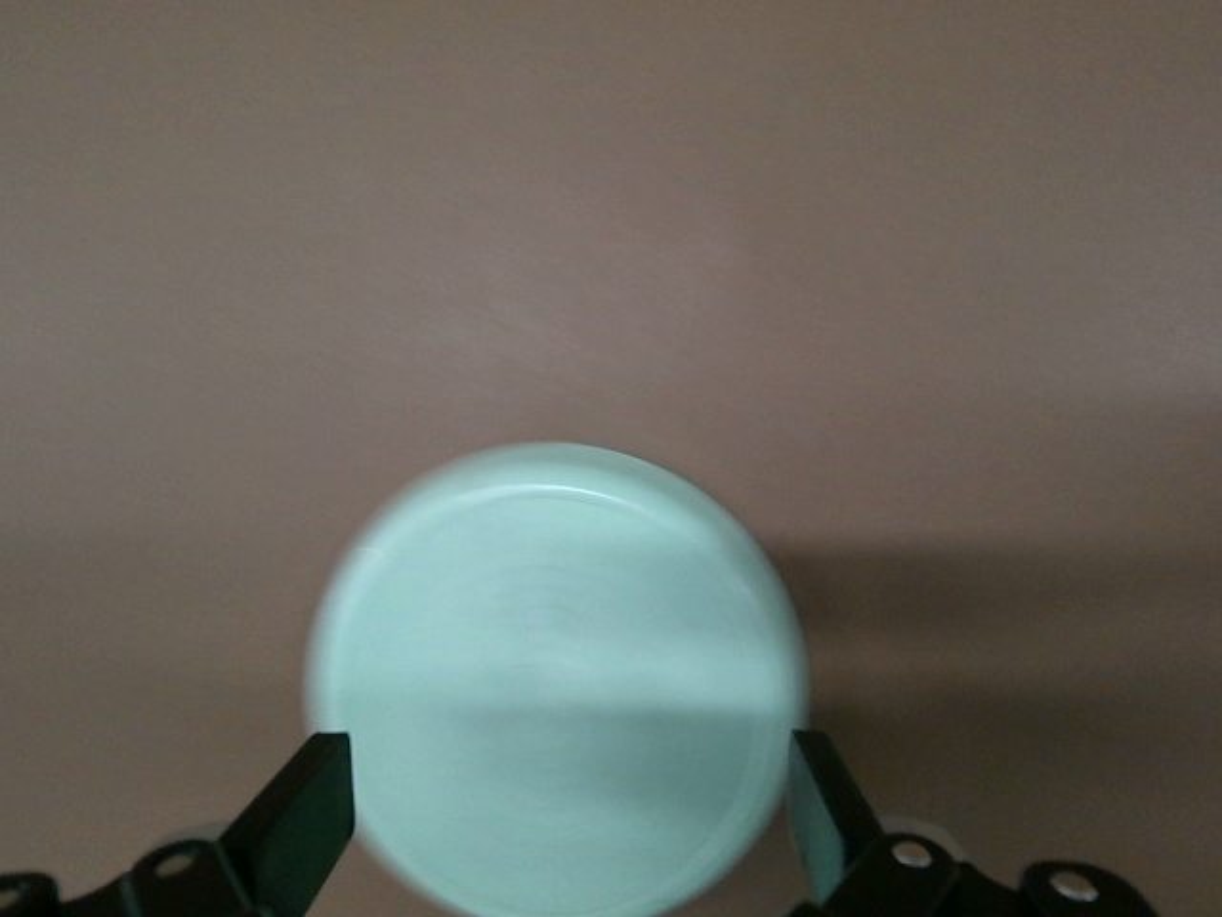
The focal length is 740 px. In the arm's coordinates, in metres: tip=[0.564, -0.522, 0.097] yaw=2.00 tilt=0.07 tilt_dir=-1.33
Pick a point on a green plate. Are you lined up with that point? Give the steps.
Green plate: pixel (558, 660)
Going straight down, the gripper lands at: (603, 633)
Offset right in the image ~ -0.015 m
Offset up in the image ~ -0.009 m
Image right, in the arm's axes = (cos(yaw), sin(yaw)) = (cos(2.00), sin(2.00)) = (-0.416, 0.909)
Image up, in the arm's axes = (-sin(yaw), cos(yaw)) = (-0.909, -0.416)
Move = offset right * image right + offset up * image up = -0.015 * (-0.416, 0.909) + (-0.009) * (-0.909, -0.416) = (0.014, -0.010) m
Target = tip + move = (0.564, -0.522) + (0.014, -0.010) = (0.578, -0.532) m
Distance to move = sqrt(0.014**2 + (-0.010)**2) = 0.017 m
Lined up (within 0.02 m)? 0.017 < 0.02, so yes
